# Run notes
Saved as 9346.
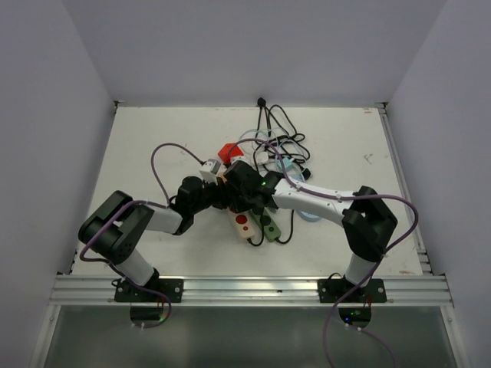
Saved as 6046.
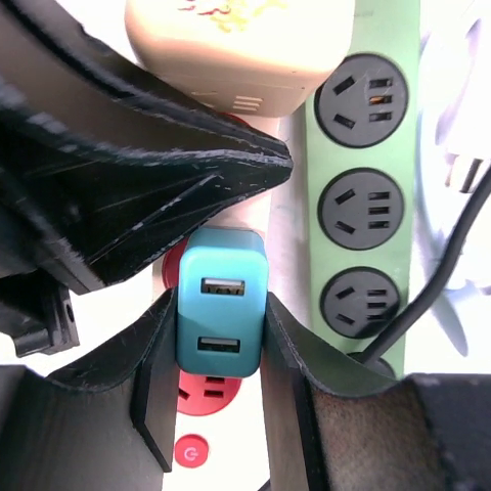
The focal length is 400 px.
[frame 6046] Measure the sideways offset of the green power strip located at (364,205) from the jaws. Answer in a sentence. The left-right offset of the green power strip located at (364,205) with respect to the end effector is 6.3 cm to the right.
